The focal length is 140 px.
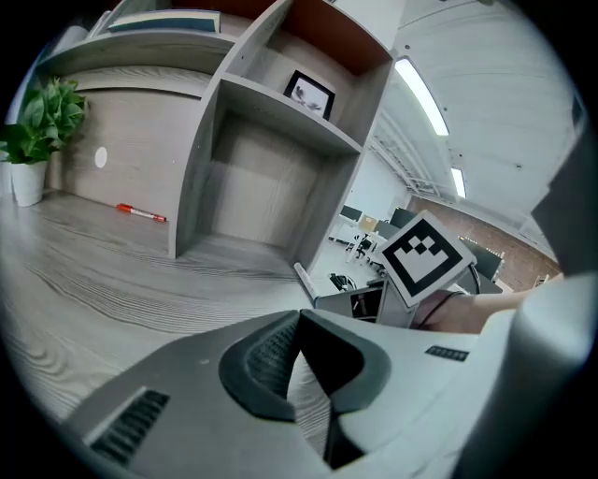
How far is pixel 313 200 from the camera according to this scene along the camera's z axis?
1.070 ft

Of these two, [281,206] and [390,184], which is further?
[390,184]

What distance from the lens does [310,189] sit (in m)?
0.35

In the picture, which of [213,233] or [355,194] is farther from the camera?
[355,194]

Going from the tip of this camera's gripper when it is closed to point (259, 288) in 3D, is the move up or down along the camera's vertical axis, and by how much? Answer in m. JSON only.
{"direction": "down", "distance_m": 0.031}

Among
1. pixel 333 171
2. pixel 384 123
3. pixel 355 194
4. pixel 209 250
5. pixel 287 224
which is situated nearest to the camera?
pixel 209 250

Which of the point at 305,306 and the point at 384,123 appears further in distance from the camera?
the point at 384,123

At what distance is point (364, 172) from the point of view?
3355 millimetres

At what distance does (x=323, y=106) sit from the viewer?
0.25 m

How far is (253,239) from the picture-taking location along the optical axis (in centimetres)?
36.1

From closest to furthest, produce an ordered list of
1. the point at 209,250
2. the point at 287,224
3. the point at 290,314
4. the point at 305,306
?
the point at 290,314
the point at 305,306
the point at 209,250
the point at 287,224

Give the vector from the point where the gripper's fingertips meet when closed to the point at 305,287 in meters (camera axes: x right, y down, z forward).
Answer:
(0.008, 0.046, 0.152)

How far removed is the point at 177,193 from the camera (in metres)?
0.15

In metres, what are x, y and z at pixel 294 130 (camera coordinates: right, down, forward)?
(-0.003, -0.199, 0.229)

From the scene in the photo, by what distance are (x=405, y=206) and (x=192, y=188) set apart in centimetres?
583.1

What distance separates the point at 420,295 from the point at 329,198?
230 mm

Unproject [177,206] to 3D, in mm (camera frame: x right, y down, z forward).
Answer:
(-163, -41, 157)

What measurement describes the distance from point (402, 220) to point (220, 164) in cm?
251.6

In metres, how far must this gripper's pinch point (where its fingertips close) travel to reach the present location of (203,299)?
0.13

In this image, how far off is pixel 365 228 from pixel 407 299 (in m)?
2.56

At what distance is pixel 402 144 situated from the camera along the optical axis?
2323 mm

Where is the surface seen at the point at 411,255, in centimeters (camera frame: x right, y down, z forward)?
(9.8, 1.7, 10.0)

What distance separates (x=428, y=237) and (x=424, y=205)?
5599 mm

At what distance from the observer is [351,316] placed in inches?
5.73

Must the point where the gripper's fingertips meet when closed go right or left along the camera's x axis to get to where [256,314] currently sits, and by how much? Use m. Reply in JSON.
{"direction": "left", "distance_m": 0.060}

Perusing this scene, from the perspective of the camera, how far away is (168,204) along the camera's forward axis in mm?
248

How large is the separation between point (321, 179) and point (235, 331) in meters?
0.32
